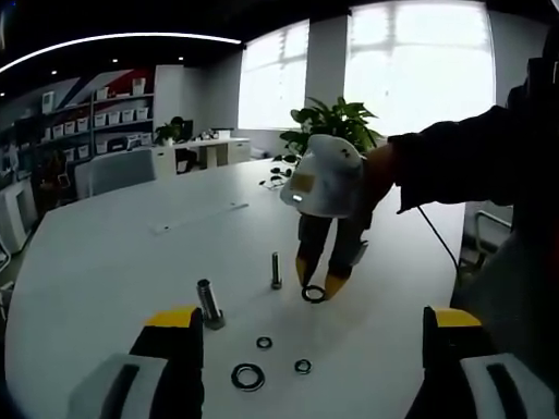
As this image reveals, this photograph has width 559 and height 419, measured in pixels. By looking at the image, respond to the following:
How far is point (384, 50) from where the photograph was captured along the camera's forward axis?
2000 millimetres

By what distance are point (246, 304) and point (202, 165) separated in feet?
12.004

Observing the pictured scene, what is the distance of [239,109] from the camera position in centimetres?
421.9

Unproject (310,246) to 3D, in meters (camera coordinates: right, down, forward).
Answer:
(0.039, 0.047, 0.290)

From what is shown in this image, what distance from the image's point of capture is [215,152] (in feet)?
11.506

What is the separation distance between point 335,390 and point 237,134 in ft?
15.112

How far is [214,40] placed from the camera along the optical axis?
151.08 inches

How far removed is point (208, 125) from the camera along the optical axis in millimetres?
5174

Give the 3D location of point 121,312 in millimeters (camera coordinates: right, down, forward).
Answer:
(-243, 151, 260)

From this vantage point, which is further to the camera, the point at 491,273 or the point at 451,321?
the point at 491,273

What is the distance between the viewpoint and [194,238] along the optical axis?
0.485 metres

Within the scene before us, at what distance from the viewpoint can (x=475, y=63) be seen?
1291 mm

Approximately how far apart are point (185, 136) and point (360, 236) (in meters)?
3.842

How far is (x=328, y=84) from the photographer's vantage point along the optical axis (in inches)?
103.31

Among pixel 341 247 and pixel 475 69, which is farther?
pixel 475 69

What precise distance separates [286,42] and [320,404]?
13.431ft

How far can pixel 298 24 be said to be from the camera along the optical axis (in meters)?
2.786

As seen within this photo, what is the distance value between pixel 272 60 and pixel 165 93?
272.6 centimetres

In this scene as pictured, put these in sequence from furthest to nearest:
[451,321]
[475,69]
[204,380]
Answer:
[475,69], [204,380], [451,321]

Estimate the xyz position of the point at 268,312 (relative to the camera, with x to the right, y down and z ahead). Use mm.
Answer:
(-18, 140, 292)

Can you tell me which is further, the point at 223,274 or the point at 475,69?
the point at 475,69

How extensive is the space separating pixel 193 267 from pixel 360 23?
318.4cm

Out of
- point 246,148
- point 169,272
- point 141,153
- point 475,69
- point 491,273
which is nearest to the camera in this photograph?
point 491,273
